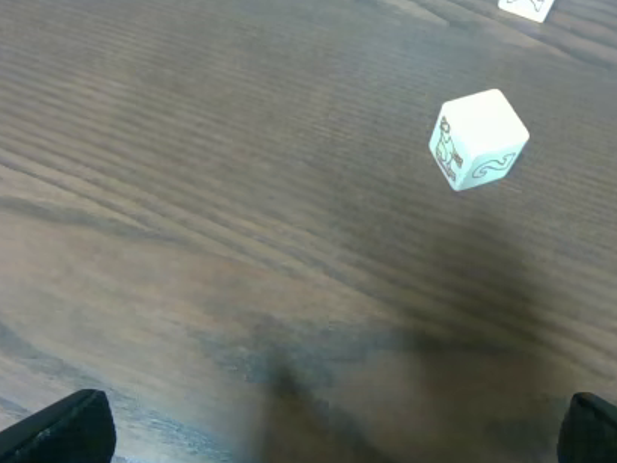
Of the pair the spot at pixel 46,130 and the spot at pixel 296,281, the one farther out is the spot at pixel 46,130.
From the camera's viewpoint, the farther of the spot at pixel 616,233 and the spot at pixel 334,433 is the spot at pixel 616,233.
Measured in 3D, the distance from the spot at pixel 46,130 to the spot at pixel 334,433 is 19 cm.
